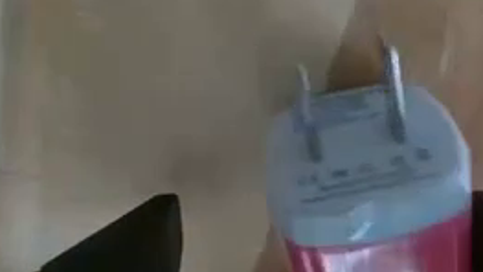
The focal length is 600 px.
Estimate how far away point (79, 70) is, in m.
0.10
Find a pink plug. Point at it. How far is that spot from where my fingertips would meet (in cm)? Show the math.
Where the fingertips would meet: at (335, 213), depth ≈ 10.9 cm
Pink plug: at (373, 223), depth ≈ 8.5 cm
Forward = object depth - fingertip depth = 8.5 - 10.9 = -2.4 cm
Right of the fingertips ≈ 0.3 cm
Down from the fingertips ≈ -0.3 cm
Distance = sqrt(forward^2 + right^2 + down^2) = sqrt((-2.4)^2 + 0.3^2 + (-0.3)^2) = 2.4 cm
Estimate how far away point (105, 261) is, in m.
0.08
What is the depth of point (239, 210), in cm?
11.7
